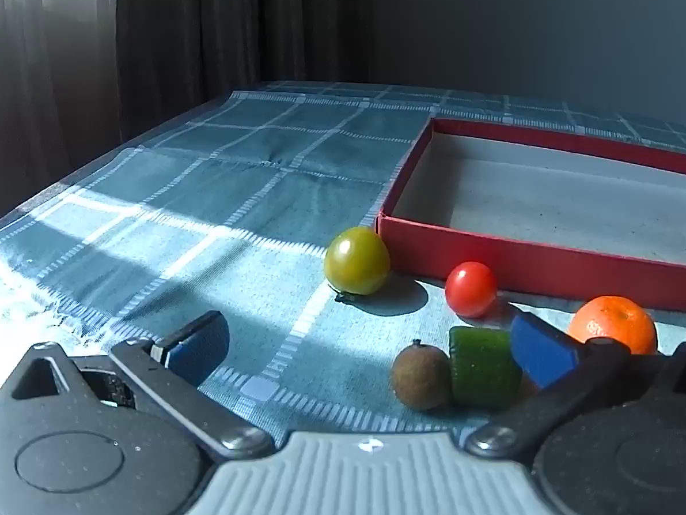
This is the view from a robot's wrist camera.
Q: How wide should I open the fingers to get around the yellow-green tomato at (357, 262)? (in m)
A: Roughly 0.033 m.
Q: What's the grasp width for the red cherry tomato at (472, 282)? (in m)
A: Roughly 0.026 m.
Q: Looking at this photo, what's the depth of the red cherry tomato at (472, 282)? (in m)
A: Roughly 0.201 m.
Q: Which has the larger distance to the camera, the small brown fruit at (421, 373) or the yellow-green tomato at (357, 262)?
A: The yellow-green tomato.
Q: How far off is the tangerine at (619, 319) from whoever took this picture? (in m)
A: Roughly 0.158 m.
